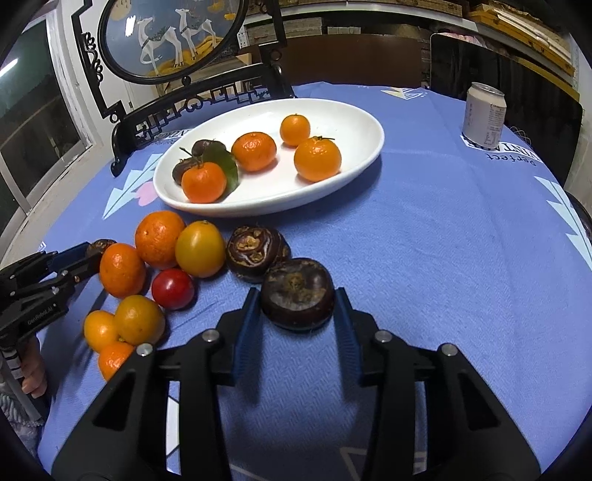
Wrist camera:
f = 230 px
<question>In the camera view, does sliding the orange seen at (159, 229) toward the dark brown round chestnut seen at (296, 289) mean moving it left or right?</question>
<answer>right</answer>
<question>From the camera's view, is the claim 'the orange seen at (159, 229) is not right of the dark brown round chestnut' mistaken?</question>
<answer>no</answer>
